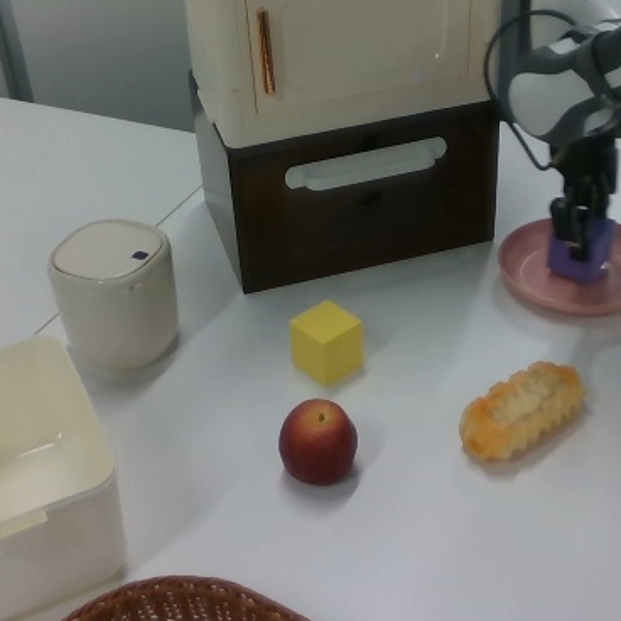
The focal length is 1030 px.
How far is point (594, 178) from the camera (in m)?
1.214
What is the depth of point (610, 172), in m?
1.257
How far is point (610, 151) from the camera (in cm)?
116.9
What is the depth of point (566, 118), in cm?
98.9
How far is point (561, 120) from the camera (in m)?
0.994
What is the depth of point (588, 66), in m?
0.934
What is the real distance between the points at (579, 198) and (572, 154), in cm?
5.8
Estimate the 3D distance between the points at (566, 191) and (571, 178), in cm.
1.9
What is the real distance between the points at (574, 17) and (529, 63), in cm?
10.0
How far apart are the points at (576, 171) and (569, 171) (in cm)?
0.8
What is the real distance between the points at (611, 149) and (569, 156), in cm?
4.9
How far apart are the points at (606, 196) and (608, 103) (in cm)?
33.0
